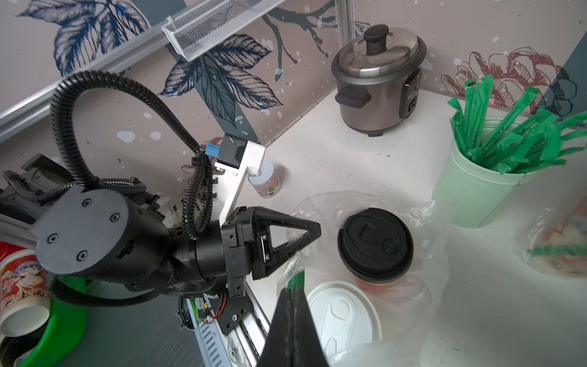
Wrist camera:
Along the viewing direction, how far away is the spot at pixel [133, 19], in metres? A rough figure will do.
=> 0.42 metres
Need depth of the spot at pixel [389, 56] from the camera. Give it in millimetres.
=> 437 millimetres
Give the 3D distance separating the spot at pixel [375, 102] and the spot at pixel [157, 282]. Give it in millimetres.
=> 504 millimetres
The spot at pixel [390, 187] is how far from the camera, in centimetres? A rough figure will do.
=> 48 centimetres
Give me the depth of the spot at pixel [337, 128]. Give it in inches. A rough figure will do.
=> 25 inches
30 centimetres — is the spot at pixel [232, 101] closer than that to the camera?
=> No
